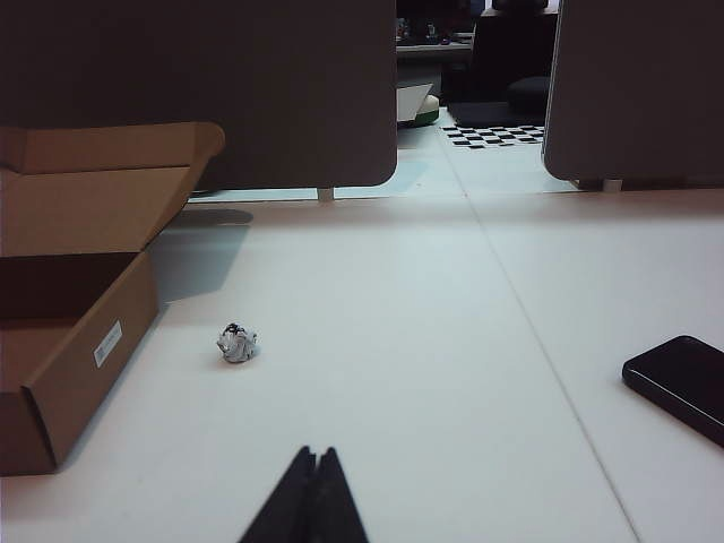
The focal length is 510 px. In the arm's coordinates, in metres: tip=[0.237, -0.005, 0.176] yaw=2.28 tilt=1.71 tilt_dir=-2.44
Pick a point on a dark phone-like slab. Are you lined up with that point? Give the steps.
Dark phone-like slab: at (679, 385)
Going straight down, the gripper lands: below the image
Error right in the image ≈ 0.206 m
Error up in the image ≈ 0.213 m
Image right, in the arm's axes = (cos(yaw), sin(yaw)) = (cos(2.28), sin(2.28)) = (-0.651, 0.759)
Image up, in the arm's axes = (-sin(yaw), cos(yaw)) = (-0.759, -0.651)
Move = error right × image right + error up × image up = 0.206 × (-0.651, 0.759) + 0.213 × (-0.759, -0.651) = (-0.296, 0.018) m
Goal = tip + move = (0.237, -0.005) + (-0.296, 0.018) = (-0.059, 0.013) m
Length of the move = √((-0.296)² + 0.018²) = 0.297 m
Lined up (within 0.02 m)? 0.297 ≥ 0.02, so no
